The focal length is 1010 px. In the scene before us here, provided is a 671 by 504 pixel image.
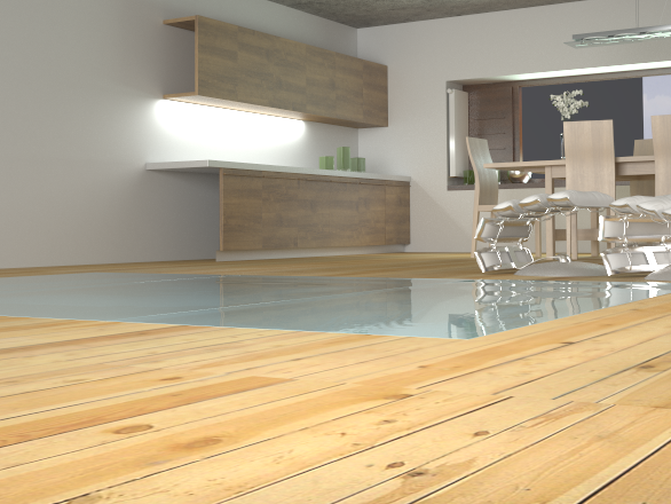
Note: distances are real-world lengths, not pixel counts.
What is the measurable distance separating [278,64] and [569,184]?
123 inches

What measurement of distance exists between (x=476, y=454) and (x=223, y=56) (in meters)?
7.72

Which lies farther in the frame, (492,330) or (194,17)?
(194,17)

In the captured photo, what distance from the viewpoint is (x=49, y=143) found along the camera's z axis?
748 centimetres

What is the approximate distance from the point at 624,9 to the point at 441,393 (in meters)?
8.66

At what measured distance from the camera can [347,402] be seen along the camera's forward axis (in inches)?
57.6

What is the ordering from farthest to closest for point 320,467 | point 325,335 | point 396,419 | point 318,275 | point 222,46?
1. point 222,46
2. point 318,275
3. point 325,335
4. point 396,419
5. point 320,467

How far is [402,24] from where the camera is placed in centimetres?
1072

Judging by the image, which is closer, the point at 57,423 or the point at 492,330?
the point at 57,423

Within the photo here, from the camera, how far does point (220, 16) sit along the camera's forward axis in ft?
29.8

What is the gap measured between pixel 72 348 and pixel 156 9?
663 centimetres

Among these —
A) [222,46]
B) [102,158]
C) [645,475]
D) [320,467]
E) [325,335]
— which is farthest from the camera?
[222,46]

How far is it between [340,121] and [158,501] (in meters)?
9.52

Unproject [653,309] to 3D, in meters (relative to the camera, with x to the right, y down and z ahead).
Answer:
(0.94, 0.17, 2.97)

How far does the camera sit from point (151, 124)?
8.36 m

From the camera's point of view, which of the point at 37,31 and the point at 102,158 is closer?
the point at 37,31

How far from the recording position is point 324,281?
4877mm

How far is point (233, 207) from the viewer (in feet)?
27.0

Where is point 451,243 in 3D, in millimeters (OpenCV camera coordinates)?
(1204, -90, 10470)

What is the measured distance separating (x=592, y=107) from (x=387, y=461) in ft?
31.0

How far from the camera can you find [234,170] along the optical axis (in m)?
8.24

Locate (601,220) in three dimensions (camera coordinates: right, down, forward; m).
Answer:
(1.29, -0.15, 4.85)

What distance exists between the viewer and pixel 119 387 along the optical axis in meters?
1.64
